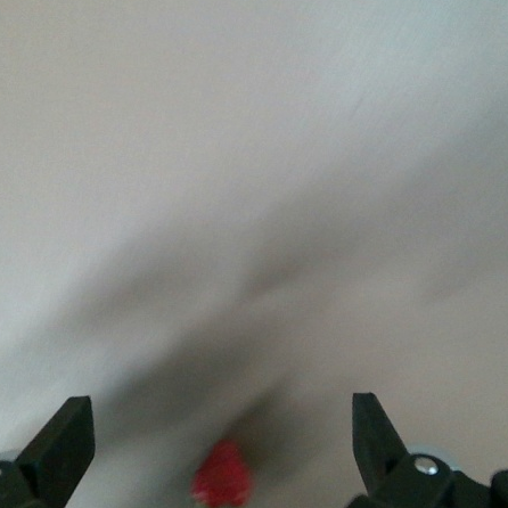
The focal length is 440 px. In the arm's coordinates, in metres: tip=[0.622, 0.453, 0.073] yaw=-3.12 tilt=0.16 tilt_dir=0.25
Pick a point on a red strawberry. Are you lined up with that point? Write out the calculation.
Red strawberry: at (222, 480)
Where the gripper would land: (251, 333)
Gap right in the picture ≈ -0.015 m
Gap up in the picture ≈ -0.082 m
Picture right, in the arm's axes = (cos(yaw), sin(yaw)) = (cos(-3.12), sin(-3.12)) = (-1.000, -0.022)
Picture up, in the arm's axes = (-sin(yaw), cos(yaw)) = (0.022, -1.000)
Move = gap right × picture right + gap up × picture up = -0.015 × (-1.000, -0.022) + (-0.082) × (0.022, -1.000) = (0.013, 0.082) m
New position = tip + move = (0.622, 0.453) + (0.013, 0.082) = (0.635, 0.535) m
Length of the move = √(0.013² + 0.082²) = 0.083 m
Lined up (within 0.02 m)? 0.083 ≥ 0.02, so no
